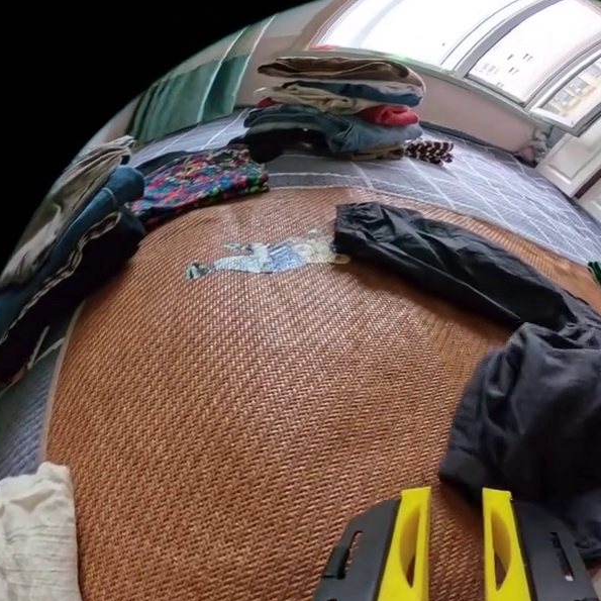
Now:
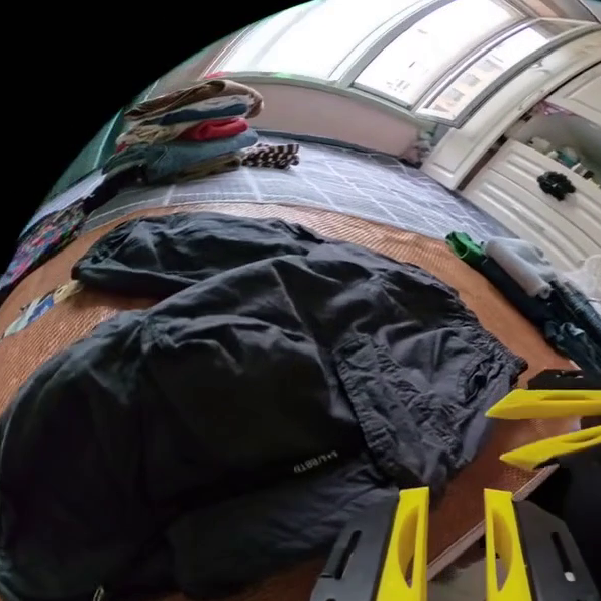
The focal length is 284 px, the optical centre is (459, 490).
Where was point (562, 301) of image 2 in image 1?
out of view
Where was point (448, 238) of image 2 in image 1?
[591, 266]
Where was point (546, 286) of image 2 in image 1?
out of view
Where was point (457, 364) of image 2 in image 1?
out of view
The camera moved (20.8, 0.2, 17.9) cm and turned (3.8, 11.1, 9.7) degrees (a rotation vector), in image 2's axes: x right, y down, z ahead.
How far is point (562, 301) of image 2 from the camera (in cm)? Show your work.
Match in image 1: out of view, so can't triangulate
Depth by eye ≈ 73.1 cm
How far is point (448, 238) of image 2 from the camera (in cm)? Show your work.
Match in image 1: (591, 266)
Lens distortion: too large to triangulate
Depth by eye ≈ 69.1 cm
